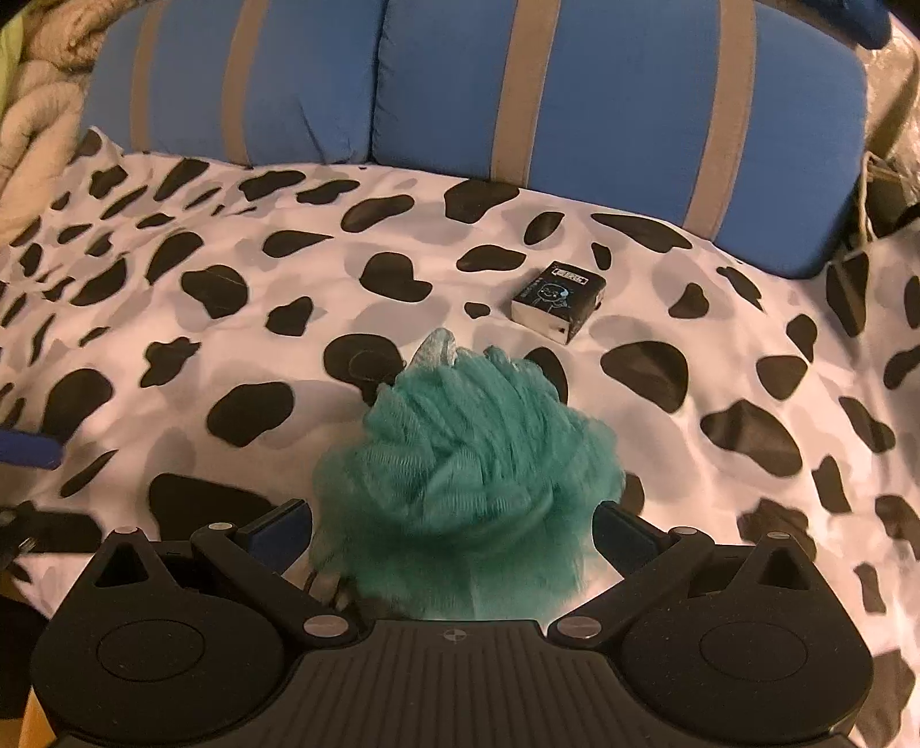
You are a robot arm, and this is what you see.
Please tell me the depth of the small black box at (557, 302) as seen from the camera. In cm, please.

about 31.1 cm

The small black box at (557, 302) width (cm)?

about 5.3 cm

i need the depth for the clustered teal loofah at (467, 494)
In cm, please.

about 14.7 cm

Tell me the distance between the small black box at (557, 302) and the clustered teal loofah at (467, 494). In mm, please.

about 209 mm

